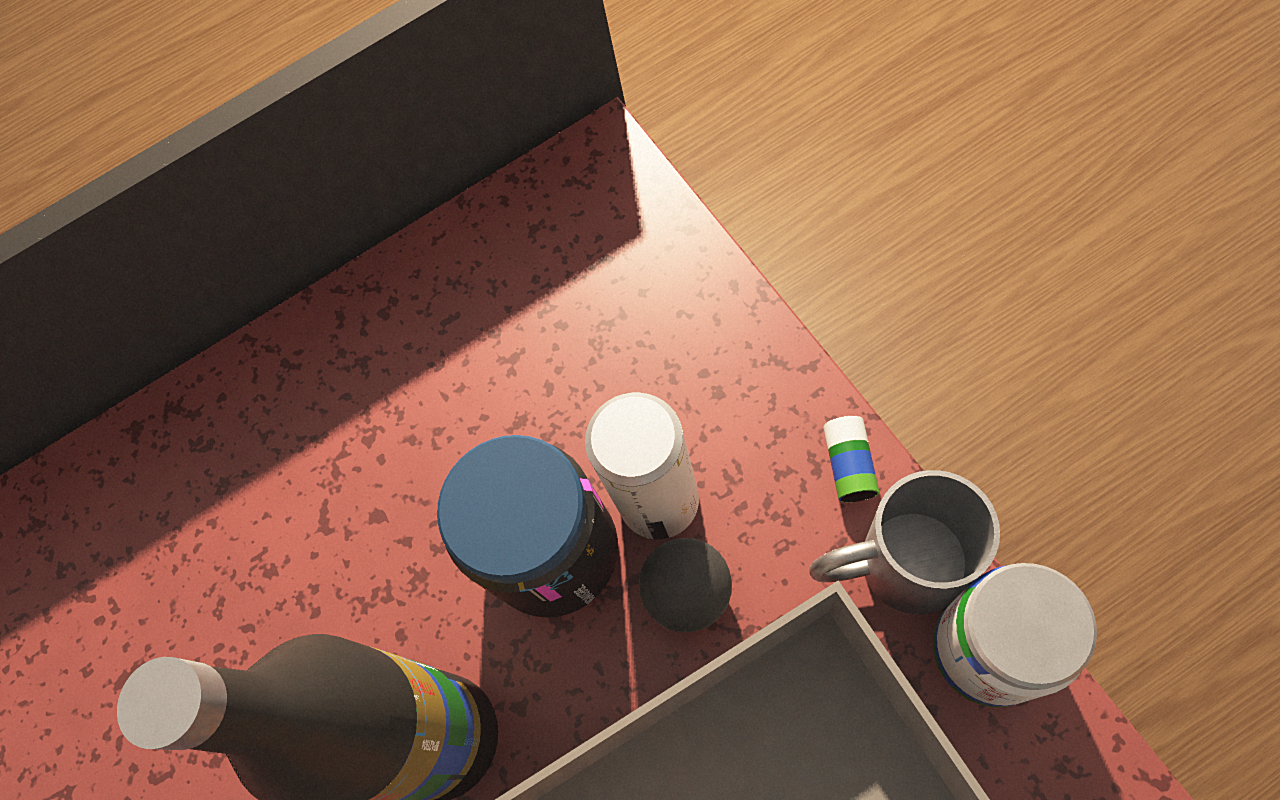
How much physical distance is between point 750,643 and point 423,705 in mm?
176

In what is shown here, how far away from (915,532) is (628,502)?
0.19 m

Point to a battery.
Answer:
(851, 459)

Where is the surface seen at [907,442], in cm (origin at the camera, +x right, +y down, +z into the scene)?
(37.5, 6.0, 137.0)

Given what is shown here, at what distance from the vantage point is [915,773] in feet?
1.86

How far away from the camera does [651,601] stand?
578mm

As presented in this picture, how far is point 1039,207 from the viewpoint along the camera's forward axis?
1.47 m

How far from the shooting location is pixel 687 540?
0.59 m

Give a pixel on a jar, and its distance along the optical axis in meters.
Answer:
(1015, 635), 0.489 meters

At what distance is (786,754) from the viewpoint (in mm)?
578

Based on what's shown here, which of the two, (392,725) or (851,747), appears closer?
(392,725)

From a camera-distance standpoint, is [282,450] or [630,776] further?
[282,450]

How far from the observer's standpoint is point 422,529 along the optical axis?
66.0 cm

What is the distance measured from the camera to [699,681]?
540 mm

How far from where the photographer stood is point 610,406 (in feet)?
1.74

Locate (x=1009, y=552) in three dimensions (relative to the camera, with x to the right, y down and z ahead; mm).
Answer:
(491, 203, 1299)

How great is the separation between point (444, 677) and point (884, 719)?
0.847 feet

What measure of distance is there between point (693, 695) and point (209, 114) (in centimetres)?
46.5

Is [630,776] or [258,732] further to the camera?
[630,776]
